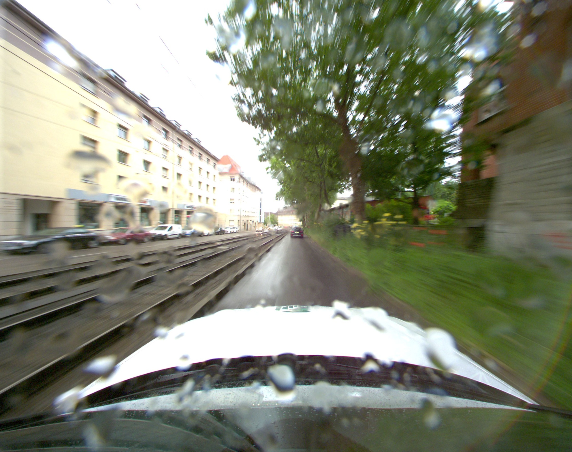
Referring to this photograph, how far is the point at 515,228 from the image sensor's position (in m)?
7.24

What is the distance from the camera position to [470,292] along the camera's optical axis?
2858 mm

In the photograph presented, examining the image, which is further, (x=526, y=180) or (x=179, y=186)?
(x=179, y=186)

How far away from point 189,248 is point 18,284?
868cm

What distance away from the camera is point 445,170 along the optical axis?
15624mm

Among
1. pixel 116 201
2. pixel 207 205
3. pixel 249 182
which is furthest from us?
pixel 249 182

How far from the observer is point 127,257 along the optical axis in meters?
10.6

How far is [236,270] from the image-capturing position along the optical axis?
8576 millimetres

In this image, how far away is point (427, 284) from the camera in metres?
3.38

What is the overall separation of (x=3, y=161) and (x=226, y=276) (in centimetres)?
1880

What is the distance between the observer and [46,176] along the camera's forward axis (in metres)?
16.6

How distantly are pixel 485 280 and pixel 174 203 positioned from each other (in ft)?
123

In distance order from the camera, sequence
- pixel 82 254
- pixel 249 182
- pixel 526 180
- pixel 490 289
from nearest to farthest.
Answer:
1. pixel 490 289
2. pixel 526 180
3. pixel 82 254
4. pixel 249 182

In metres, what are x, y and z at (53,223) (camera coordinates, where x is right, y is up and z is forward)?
(-24.14, 0.16, 21.85)

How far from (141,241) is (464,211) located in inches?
1141

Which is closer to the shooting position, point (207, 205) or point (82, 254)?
point (82, 254)

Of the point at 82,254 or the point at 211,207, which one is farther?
the point at 211,207

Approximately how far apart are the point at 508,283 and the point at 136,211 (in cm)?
3161

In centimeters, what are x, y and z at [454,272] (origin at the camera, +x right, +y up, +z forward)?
(256, -74, 334)

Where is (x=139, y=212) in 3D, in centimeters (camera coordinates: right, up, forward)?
(-1851, 146, 2623)

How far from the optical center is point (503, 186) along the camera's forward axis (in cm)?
772

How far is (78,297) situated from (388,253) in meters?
9.05

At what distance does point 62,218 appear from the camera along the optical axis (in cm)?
1773
